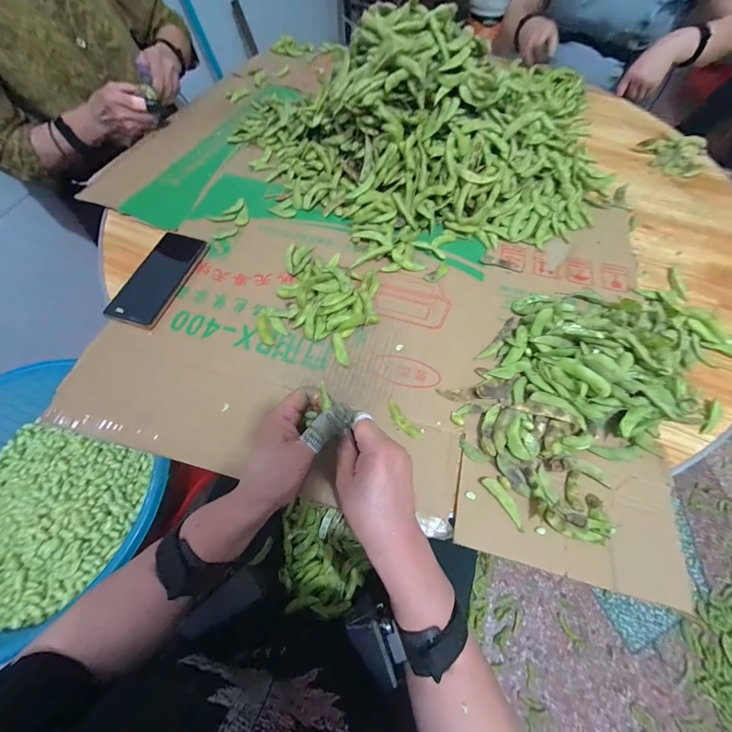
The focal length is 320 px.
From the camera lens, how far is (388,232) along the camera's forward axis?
1.682 ft

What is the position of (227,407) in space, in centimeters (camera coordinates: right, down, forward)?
(-16.9, 5.0, 39.6)

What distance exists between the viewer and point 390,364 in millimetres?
431

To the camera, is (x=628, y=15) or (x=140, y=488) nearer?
(x=140, y=488)

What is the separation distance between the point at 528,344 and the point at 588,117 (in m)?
0.620

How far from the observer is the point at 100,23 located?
2.108 ft

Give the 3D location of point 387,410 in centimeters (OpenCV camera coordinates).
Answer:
(2.6, 5.5, 39.9)

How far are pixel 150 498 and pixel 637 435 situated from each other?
63.2 centimetres

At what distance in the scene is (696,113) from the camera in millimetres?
1697

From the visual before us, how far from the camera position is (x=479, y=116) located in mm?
489

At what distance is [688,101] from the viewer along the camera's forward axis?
1713 mm

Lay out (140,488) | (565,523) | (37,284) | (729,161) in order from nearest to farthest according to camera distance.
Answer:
(565,523), (140,488), (37,284), (729,161)

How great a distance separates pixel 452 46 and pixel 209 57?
104.8 cm

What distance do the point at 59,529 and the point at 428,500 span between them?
0.504 meters

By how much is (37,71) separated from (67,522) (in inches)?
30.53

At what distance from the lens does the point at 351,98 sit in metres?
0.473

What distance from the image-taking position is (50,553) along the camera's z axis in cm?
43.9

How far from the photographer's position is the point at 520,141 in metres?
0.487

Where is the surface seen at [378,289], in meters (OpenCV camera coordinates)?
(0.018, -0.112, 0.476)

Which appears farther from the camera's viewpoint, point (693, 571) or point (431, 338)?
point (693, 571)

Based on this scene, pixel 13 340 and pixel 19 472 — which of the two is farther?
pixel 13 340

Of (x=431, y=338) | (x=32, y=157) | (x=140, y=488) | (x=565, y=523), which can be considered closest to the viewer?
(x=565, y=523)

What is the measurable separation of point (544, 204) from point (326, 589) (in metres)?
0.701
